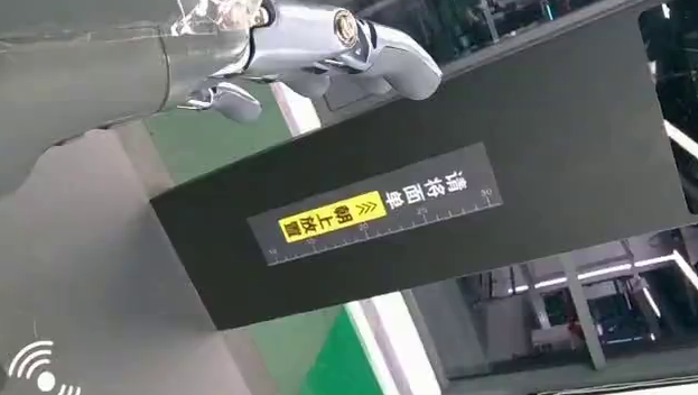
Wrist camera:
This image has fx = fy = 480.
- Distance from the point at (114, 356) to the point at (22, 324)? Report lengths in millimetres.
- ~79 millimetres
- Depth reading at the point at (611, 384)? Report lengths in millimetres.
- ~2499 millimetres
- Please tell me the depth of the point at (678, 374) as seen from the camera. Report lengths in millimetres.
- ~2409 millimetres
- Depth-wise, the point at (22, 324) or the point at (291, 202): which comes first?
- The point at (22, 324)
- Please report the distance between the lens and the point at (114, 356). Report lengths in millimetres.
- ~359 millimetres
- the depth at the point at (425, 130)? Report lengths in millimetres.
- ~352 millimetres
